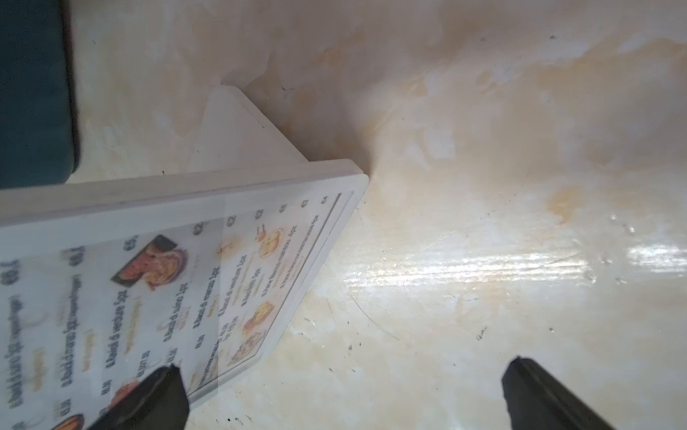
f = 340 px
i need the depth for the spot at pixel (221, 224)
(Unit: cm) 11.6 cm
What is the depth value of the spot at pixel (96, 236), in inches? 3.4 in
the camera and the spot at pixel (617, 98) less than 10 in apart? yes
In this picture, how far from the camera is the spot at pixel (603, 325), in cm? 15.6 cm
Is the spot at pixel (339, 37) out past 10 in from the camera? no
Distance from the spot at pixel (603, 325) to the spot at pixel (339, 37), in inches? 6.9 in
